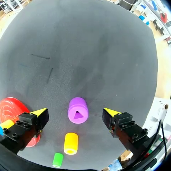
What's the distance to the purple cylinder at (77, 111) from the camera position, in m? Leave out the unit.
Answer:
0.105
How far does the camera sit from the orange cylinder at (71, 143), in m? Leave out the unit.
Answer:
0.121
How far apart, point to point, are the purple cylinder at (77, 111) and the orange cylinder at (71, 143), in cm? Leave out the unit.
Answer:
8.8
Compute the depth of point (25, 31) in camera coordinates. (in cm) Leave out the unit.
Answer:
13.2
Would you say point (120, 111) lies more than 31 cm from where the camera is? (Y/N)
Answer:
N
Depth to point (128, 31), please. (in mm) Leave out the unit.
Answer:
154
